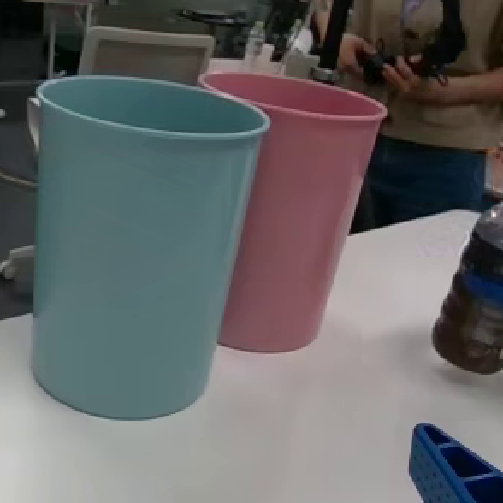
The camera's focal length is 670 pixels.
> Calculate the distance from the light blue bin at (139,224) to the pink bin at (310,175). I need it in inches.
6.6 inches
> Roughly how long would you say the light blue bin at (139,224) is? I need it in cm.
24.9 centimetres end to end.
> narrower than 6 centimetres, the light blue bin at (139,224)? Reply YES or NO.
NO.
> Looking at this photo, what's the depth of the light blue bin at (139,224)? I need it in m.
Maybe 0.395 metres.
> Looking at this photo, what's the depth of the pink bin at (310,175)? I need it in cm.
50.1 centimetres.
